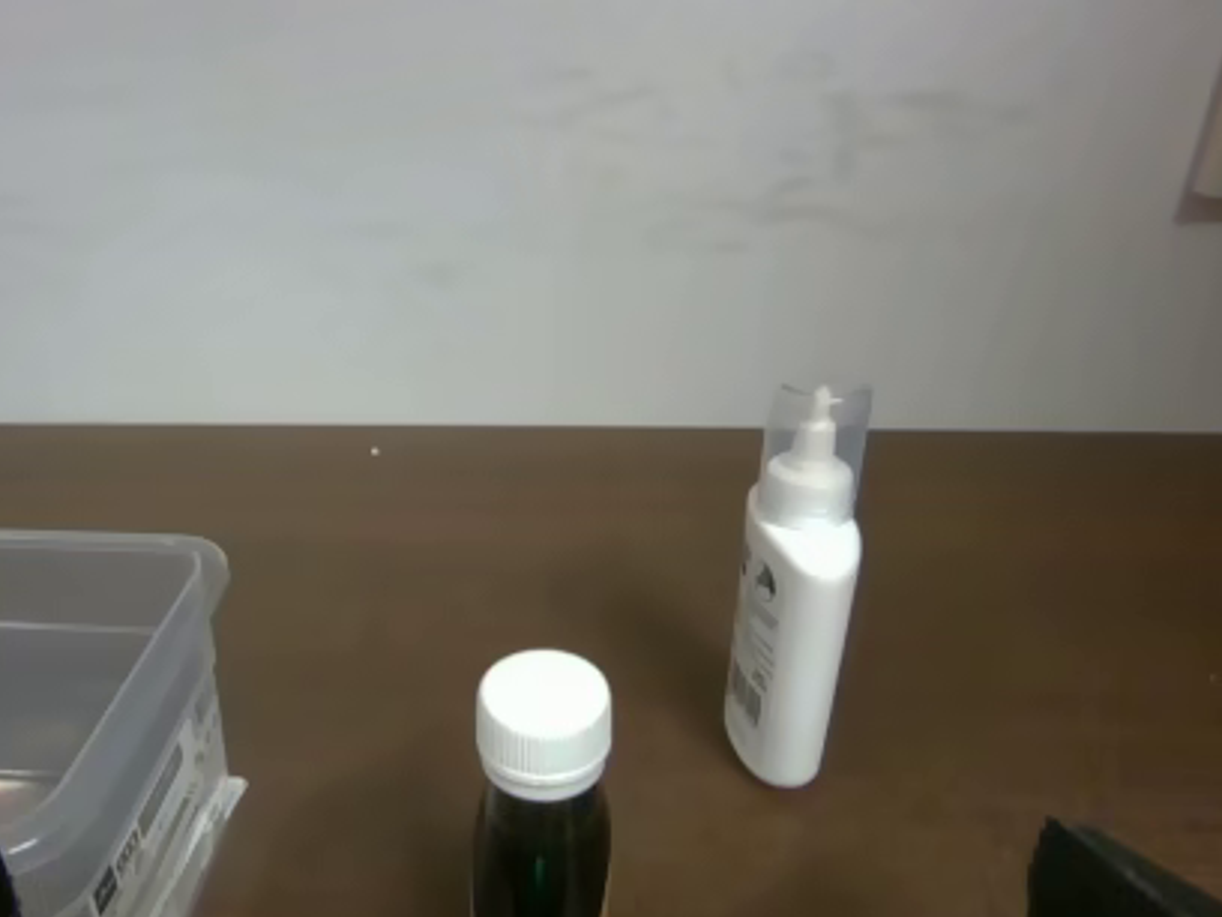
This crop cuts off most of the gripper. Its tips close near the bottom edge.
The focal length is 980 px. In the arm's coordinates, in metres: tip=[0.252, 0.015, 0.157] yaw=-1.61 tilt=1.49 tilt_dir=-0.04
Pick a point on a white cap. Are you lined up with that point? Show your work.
White cap: pixel (546, 720)
Spot straight below the gripper: below the image
Error right in the image ≈ 0.012 m
Error up in the image ≈ 0.096 m
Image right, in the arm's axes = (cos(yaw), sin(yaw)) = (cos(-1.61), sin(-1.61)) = (-0.039, -0.999)
Image up, in the arm's axes = (-sin(yaw), cos(yaw)) = (0.999, -0.039)
Move = error right × image right + error up × image up = 0.012 × (-0.039, -0.999) + 0.096 × (0.999, -0.039) = (0.095, -0.016) m
Goal = tip + move = (0.252, 0.015) + (0.095, -0.016) = (0.347, -0.001) m
Distance to move = √(0.095² + (-0.016)²) = 0.096 m
Lined up (within 0.02 m)? 0.096 ≥ 0.02, so no
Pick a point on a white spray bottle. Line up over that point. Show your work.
White spray bottle: pixel (798, 594)
Spot straight below the gripper: below the image
Error right in the image ≈ 0.095 m
Error up in the image ≈ 0.187 m
Image right, in the arm's axes = (cos(yaw), sin(yaw)) = (cos(-1.61), sin(-1.61)) = (-0.039, -0.999)
Image up, in the arm's axes = (-sin(yaw), cos(yaw)) = (0.999, -0.039)
Move = error right × image right + error up × image up = 0.095 × (-0.039, -0.999) + 0.187 × (0.999, -0.039) = (0.183, -0.102) m
Goal = tip + move = (0.252, 0.015) + (0.183, -0.102) = (0.435, -0.087) m
Distance to move = √(0.183² + (-0.102)²) = 0.210 m
Lined up before moving (within 0.02 m)? 0.210 ≥ 0.02, so no
